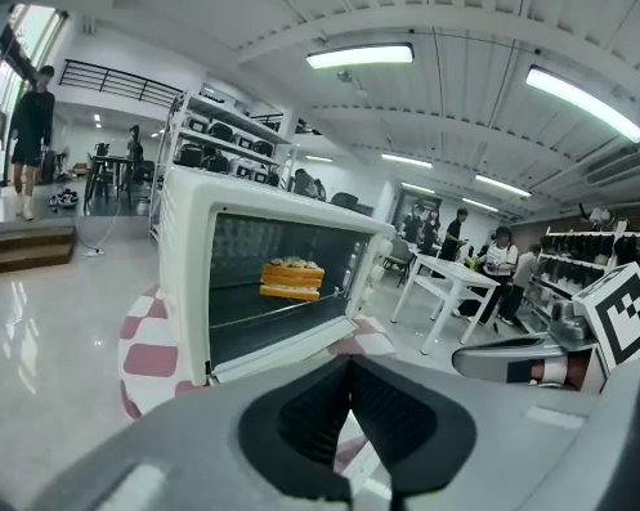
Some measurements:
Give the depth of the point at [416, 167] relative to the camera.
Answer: 4.42 m.
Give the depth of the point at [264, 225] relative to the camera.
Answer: 0.48 m.
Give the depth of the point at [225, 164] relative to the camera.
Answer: 2.43 m.
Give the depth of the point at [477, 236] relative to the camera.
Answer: 4.14 m.
